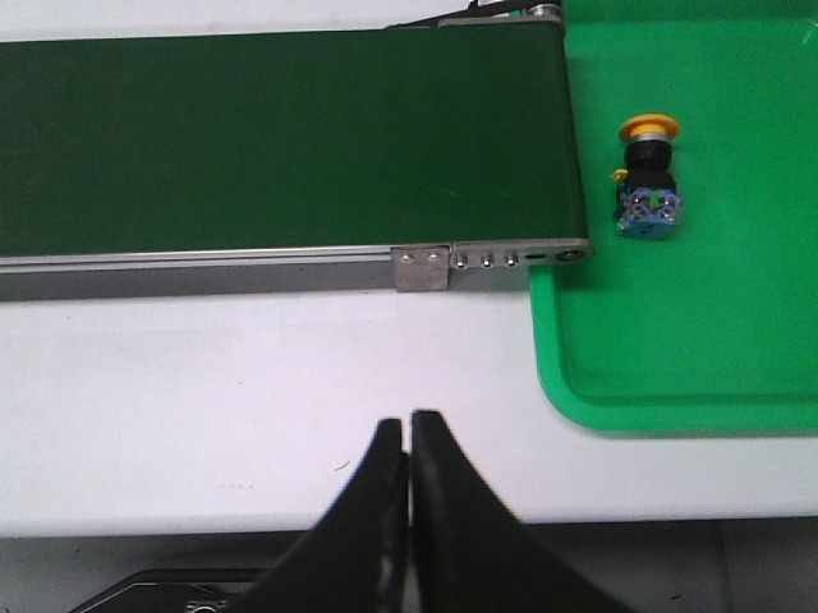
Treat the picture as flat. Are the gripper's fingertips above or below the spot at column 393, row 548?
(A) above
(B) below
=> A
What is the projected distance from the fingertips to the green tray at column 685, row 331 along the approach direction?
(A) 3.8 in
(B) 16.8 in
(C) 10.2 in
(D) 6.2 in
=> C
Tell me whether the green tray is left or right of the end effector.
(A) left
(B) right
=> B
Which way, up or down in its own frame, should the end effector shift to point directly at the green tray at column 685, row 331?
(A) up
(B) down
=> B
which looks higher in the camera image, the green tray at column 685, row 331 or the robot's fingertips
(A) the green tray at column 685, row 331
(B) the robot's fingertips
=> A
